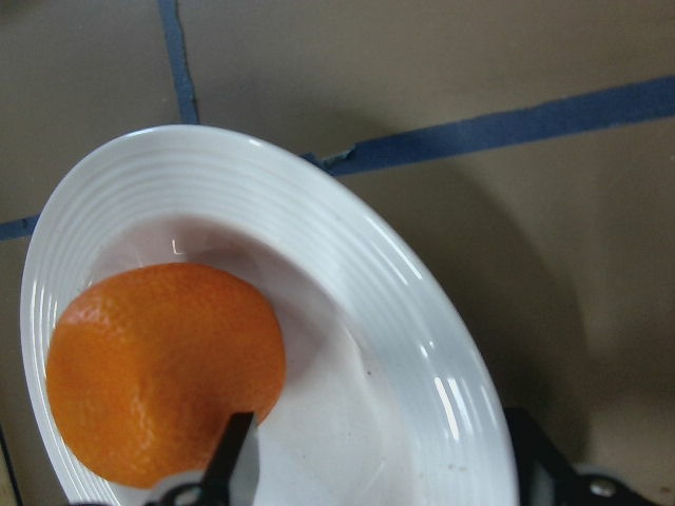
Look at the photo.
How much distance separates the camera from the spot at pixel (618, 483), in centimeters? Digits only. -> 10.4
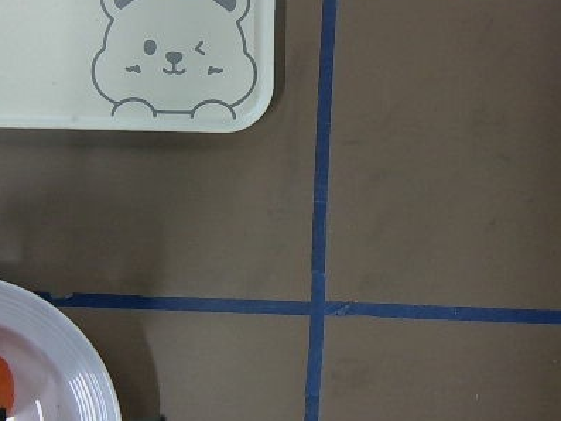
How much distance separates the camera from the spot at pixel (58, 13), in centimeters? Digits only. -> 46.9
